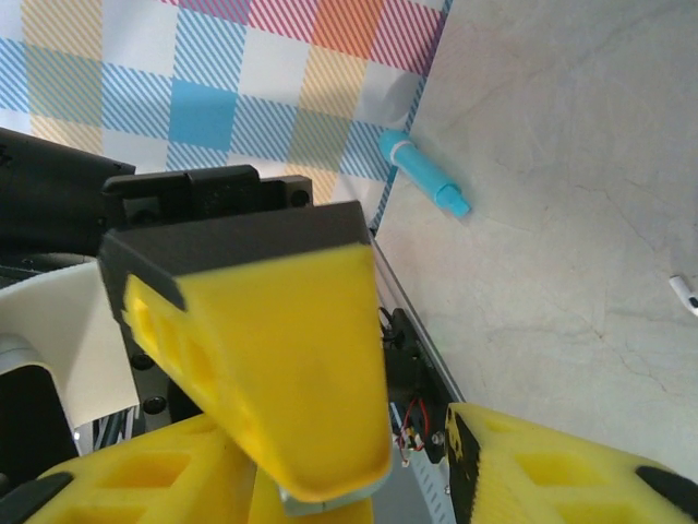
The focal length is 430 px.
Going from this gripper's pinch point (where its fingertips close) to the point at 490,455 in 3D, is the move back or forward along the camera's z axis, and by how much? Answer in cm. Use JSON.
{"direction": "back", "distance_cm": 2.6}

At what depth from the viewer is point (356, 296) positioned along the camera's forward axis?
0.227ft

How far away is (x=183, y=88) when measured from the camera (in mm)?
591

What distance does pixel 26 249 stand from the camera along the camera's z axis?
168mm

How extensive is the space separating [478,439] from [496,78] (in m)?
0.454

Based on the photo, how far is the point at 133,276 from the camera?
84mm

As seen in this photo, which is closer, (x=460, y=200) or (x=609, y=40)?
(x=609, y=40)

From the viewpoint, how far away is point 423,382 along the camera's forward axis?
0.488 m

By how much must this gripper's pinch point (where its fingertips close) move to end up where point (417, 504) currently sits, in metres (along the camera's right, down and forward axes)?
(0.083, 0.243, 0.398)

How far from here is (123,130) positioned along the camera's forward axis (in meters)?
0.602

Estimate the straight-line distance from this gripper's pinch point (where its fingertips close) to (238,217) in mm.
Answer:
51

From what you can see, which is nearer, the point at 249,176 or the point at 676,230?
the point at 249,176

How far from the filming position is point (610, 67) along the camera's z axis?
31.2 centimetres

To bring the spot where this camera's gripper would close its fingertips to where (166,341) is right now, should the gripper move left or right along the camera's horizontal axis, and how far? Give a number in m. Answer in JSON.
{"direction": "left", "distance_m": 0.035}

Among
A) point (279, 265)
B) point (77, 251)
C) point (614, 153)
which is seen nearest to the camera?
point (279, 265)

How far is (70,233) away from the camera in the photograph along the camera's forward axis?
0.565 feet

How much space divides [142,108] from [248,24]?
186mm

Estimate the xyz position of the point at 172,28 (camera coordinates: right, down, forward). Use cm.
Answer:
(-22.3, -30.5, 55.3)

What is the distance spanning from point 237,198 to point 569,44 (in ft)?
1.165

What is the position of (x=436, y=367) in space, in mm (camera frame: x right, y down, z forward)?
(105, 117, 484)

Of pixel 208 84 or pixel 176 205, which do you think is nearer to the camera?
pixel 176 205

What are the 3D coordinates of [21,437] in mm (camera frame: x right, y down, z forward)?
(-81, 44, 107)

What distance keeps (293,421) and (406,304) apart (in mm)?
525

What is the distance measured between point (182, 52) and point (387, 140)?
30.0 centimetres

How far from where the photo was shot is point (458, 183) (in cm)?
48.7

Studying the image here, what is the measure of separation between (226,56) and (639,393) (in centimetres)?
59.4

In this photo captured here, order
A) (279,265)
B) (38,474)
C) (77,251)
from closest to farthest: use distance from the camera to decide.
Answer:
1. (279,265)
2. (38,474)
3. (77,251)
